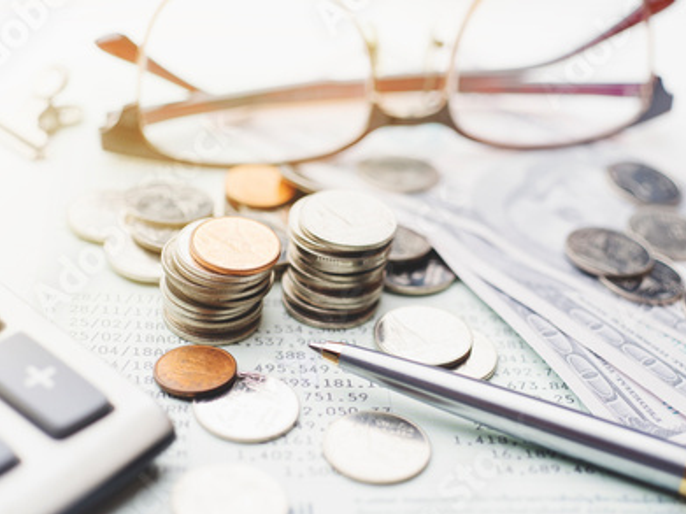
Need the farther of the silver coin at (228, 504) and the eyeglass nose bridge from the camera.
(A) the silver coin (B) the eyeglass nose bridge
(B)
Need to know how long the gold coin at (235, 246) is before moving on.
1.9 cm
what length is the eyeglass nose bridge
2.3 cm
i need the depth for the gold coin at (235, 246)
(A) 8.4 cm (B) 15.2 cm (C) 27.4 cm (D) 4.6 cm
(C)
